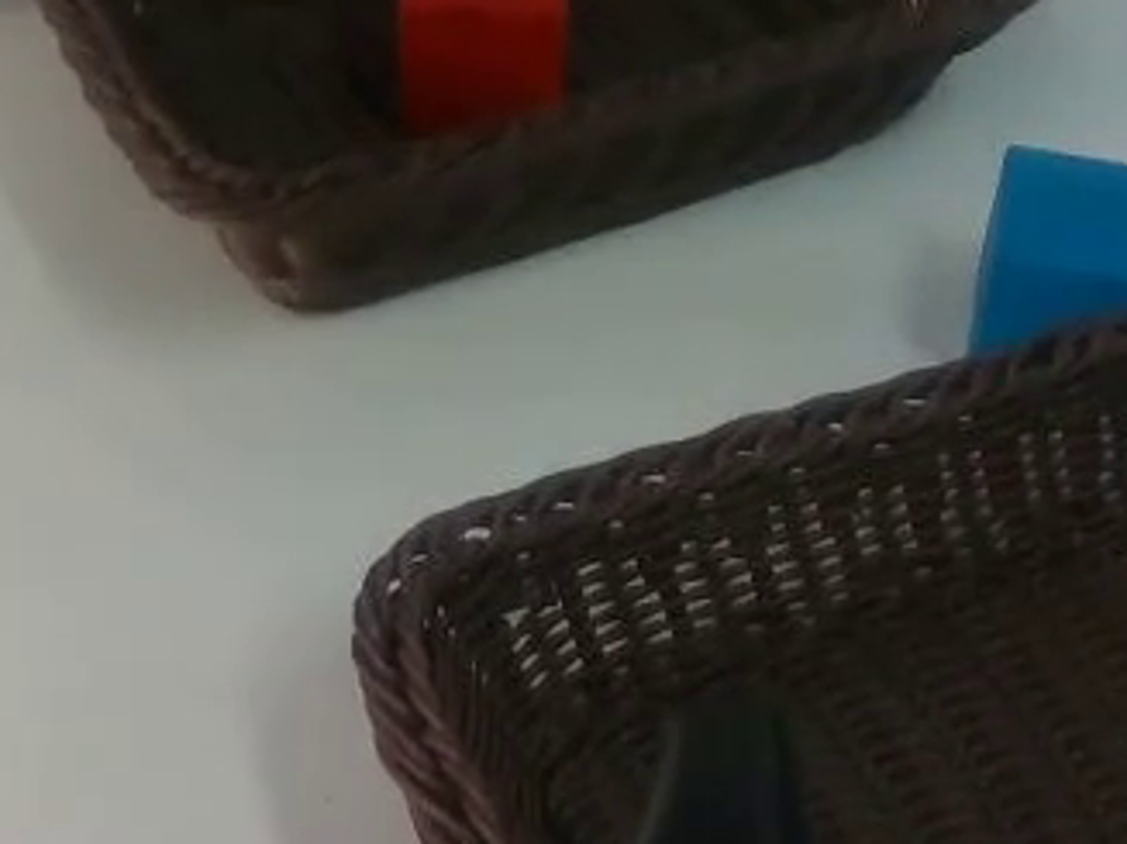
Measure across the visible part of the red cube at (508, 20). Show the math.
True size ≈ 4.8 cm
Edge pixels: (401, 20), (566, 20)
Size in the image = 566 − 401 = 165 px
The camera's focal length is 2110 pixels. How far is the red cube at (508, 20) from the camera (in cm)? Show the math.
Depth = focal length × true size / size in the image = 2110 × 4.8 / 165 = 61.4 cm
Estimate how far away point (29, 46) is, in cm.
69.9
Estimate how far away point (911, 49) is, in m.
0.62
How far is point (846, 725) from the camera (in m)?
0.50
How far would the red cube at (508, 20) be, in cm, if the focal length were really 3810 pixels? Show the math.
Depth = focal length × true size / size in the image = 3810 × 4.8 / 165 = 110.8 cm
